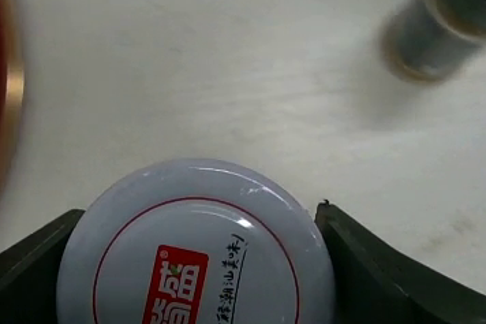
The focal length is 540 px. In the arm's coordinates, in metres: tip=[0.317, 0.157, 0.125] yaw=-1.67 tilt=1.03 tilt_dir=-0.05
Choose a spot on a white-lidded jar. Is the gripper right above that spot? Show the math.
White-lidded jar: at (194, 297)
Going straight down, the gripper lands at: (202, 220)
Gap right in the picture ≈ 0.004 m
Gap up in the picture ≈ -0.015 m
Picture right, in the arm's axes = (cos(yaw), sin(yaw)) = (cos(-1.67), sin(-1.67)) = (-0.099, -0.995)
Picture up, in the arm's axes = (-sin(yaw), cos(yaw)) = (0.995, -0.099)
Move = gap right * picture right + gap up * picture up = 0.004 * (-0.099, -0.995) + (-0.015) * (0.995, -0.099) = (-0.015, -0.002) m
Target = tip + move = (0.317, 0.157) + (-0.015, -0.002) = (0.302, 0.155) m
Distance to move = sqrt((-0.015)^2 + (-0.002)^2) = 0.015 m
Lined up (within 0.02 m)? 0.015 < 0.02, so yes
